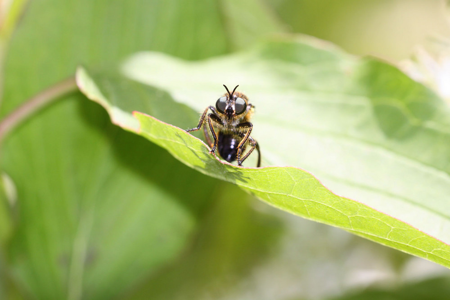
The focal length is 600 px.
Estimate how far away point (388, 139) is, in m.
0.088
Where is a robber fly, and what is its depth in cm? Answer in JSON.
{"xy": [230, 127], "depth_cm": 8.2}
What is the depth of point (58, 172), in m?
0.095
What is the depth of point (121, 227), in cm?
10.0
